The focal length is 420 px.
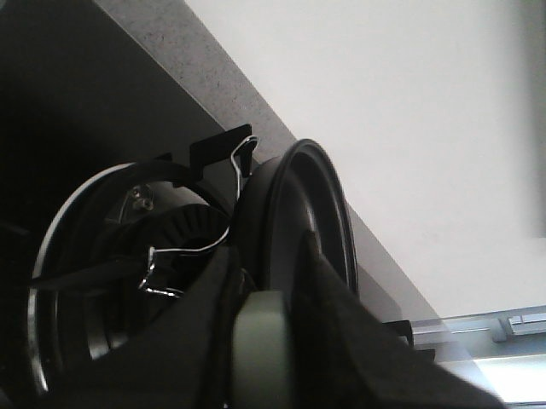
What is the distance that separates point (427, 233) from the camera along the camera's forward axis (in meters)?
0.732

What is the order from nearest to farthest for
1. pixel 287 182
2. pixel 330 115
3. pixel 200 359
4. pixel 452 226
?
pixel 200 359, pixel 287 182, pixel 330 115, pixel 452 226

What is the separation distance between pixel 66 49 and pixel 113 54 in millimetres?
36

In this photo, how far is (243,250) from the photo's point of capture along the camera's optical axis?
15.8 cm

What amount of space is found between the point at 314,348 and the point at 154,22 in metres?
0.309

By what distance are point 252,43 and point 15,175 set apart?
281mm

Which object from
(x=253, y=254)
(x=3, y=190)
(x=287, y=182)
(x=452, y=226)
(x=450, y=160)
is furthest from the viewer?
(x=452, y=226)

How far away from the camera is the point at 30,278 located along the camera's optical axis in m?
0.188

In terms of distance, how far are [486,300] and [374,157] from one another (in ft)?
2.114

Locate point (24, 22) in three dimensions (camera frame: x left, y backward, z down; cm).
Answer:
(13.3, -22.5, -8.7)

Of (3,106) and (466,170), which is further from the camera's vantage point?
(466,170)

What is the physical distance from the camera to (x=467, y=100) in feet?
1.537

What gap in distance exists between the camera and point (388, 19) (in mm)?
389

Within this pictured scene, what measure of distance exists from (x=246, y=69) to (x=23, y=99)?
266mm

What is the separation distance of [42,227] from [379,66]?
0.351 m

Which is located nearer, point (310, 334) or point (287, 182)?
point (310, 334)

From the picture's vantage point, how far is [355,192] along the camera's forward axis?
0.636m

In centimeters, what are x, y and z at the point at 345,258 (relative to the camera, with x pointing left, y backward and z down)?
(-5.0, -29.3, 5.1)

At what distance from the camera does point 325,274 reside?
0.104 metres

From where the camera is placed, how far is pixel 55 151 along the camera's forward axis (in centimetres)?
21.8

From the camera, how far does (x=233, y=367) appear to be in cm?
9.0

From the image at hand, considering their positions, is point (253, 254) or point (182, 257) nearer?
point (253, 254)

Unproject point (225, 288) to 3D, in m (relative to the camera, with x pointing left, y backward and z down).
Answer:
(0.011, -0.095, 0.023)
